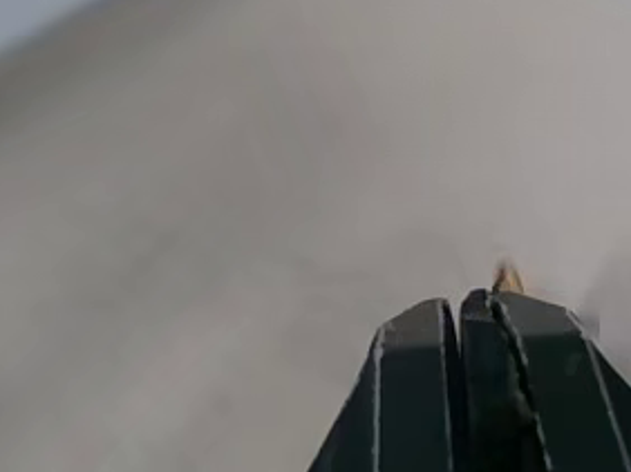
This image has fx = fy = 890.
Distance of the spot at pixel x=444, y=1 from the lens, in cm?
The camera sees the spot at pixel x=444, y=1 at a depth of 19.5 centimetres.

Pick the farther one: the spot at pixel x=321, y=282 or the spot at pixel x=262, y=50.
Comparing how far the spot at pixel x=321, y=282 and the spot at pixel x=262, y=50 are from the camera, the farther is the spot at pixel x=262, y=50.

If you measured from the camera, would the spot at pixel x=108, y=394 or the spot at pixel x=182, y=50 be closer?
Measured from the camera, the closer of the spot at pixel x=108, y=394 and the spot at pixel x=182, y=50 is the spot at pixel x=108, y=394.

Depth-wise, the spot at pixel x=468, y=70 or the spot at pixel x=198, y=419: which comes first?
Of the spot at pixel x=198, y=419 and the spot at pixel x=468, y=70, the one nearer the lens is the spot at pixel x=198, y=419.

